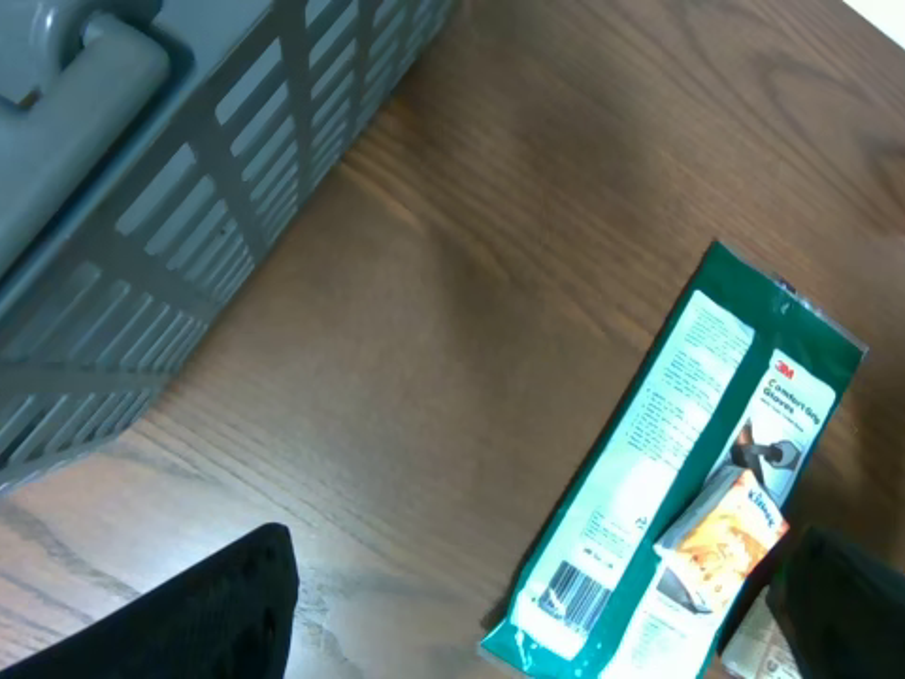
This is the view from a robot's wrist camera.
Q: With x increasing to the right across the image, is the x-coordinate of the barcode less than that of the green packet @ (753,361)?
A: Yes.
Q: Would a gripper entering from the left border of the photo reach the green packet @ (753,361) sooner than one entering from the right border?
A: No.
